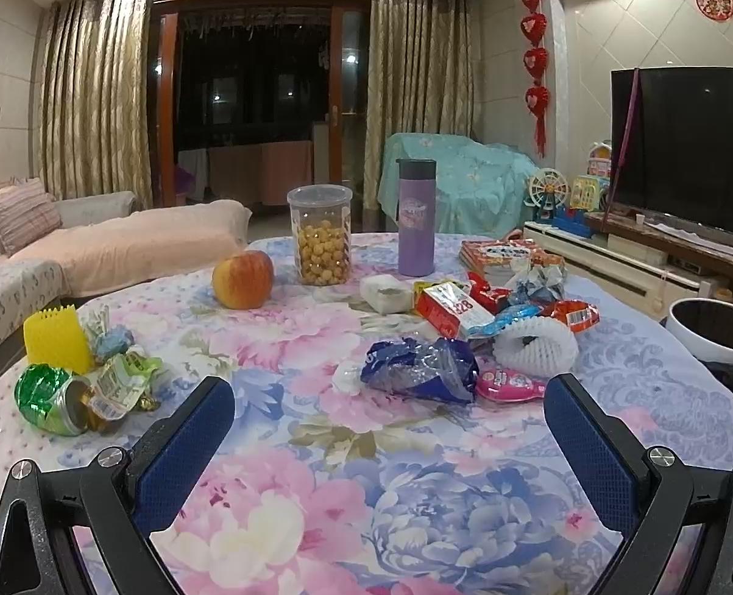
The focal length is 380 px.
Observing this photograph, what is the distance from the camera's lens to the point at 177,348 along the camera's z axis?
15.65 inches

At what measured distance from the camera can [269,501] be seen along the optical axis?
22.3 cm

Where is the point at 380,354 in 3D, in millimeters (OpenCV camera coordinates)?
(13, 53, 343)

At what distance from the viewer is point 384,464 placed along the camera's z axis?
25.8cm

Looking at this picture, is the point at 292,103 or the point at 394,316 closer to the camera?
the point at 394,316

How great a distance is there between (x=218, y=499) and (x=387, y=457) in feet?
0.419

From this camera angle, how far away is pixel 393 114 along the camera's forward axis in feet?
8.627

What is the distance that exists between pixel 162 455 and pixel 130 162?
2.896 m

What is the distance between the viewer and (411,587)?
0.533 feet

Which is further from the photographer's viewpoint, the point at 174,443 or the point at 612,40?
the point at 612,40

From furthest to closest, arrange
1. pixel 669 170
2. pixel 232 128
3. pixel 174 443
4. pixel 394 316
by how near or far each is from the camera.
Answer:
pixel 232 128
pixel 669 170
pixel 394 316
pixel 174 443

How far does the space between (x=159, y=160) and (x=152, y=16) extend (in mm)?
1217

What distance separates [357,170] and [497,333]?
108.43 inches

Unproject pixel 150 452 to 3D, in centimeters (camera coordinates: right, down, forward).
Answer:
(-5.1, 3.7, 7.3)

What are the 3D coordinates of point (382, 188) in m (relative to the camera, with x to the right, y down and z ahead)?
(0.112, -0.799, 2.685)

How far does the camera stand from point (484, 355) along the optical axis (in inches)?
15.21

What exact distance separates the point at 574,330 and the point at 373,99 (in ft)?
8.637

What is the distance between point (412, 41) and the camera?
2.420 meters

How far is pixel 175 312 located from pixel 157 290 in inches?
5.03

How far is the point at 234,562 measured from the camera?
0.569ft

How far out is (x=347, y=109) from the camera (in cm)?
274.3

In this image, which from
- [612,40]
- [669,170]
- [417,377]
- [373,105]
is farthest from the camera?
[373,105]

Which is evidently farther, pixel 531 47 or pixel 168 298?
pixel 531 47
